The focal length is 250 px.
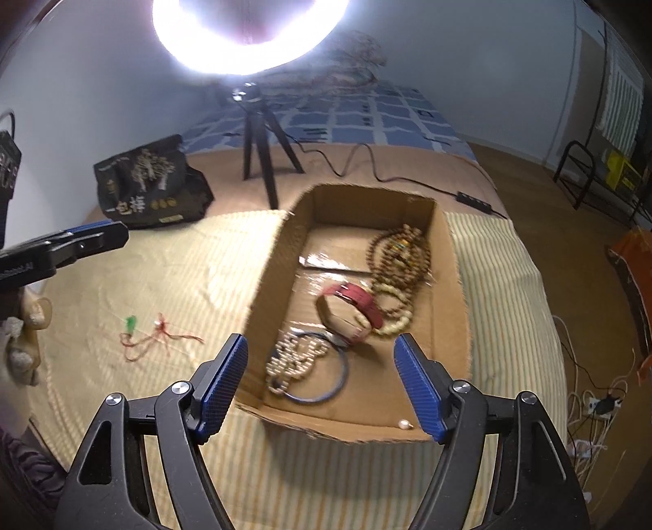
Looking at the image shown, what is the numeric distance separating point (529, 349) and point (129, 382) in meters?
0.467

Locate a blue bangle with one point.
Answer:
[326, 391]

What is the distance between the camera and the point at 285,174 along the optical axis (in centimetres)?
44.2

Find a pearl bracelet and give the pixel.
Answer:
[296,361]

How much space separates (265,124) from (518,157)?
1.845 metres

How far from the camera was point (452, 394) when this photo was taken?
6.7cm

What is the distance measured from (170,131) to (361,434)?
1024mm

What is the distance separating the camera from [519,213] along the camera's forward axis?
864 millimetres

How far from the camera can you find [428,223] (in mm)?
294

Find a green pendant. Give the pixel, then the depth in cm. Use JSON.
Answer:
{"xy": [155, 332], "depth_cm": 24.7}

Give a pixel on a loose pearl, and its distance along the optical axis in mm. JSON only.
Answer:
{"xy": [404, 424], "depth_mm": 174}

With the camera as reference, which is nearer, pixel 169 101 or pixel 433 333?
pixel 433 333

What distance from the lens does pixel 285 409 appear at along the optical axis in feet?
0.641

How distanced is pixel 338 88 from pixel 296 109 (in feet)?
0.910

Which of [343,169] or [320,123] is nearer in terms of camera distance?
[343,169]

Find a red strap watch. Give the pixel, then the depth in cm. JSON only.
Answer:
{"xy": [355, 302], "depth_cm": 19.6}

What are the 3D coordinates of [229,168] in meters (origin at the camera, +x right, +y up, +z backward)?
(-0.195, 0.218, -0.479)

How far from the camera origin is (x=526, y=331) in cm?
21.8

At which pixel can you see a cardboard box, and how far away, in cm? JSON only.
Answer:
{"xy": [269, 277], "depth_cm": 22.5}

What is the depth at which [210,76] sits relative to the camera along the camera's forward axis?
80.0 centimetres

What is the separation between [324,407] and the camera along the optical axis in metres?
0.194

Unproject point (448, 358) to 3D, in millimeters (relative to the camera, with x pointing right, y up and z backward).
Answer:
(110, -75, -186)

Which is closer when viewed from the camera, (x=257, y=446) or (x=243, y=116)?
(x=257, y=446)
